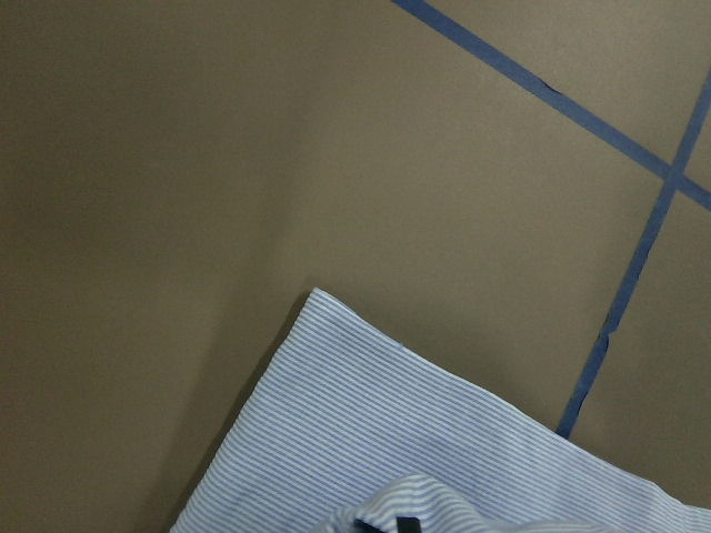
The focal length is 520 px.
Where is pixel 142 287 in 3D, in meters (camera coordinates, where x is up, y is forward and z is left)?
(-0.008, 0.239, 0.098)

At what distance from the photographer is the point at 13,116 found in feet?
0.740

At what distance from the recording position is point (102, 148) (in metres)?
0.234

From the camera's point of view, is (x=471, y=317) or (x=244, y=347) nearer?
(x=244, y=347)

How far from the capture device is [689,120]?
304 millimetres

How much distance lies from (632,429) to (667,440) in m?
0.026

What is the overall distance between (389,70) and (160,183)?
127 millimetres

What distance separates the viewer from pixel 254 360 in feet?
0.823

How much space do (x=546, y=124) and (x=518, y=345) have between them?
12.3 centimetres

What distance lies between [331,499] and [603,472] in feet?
0.516

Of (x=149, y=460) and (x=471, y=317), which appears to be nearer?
(x=149, y=460)

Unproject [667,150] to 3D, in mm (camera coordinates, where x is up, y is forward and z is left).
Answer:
(70, 301, -182)

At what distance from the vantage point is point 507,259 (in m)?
0.280

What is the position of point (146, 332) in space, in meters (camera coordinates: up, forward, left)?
(-0.029, 0.239, 0.097)

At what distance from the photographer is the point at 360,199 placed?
10.30 inches

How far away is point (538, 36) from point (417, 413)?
0.213 m

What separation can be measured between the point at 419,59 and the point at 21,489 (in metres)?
0.277

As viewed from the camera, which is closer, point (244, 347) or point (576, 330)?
point (244, 347)

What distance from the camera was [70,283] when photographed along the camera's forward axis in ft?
0.761

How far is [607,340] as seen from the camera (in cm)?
29.5

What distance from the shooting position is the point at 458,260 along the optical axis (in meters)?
0.274
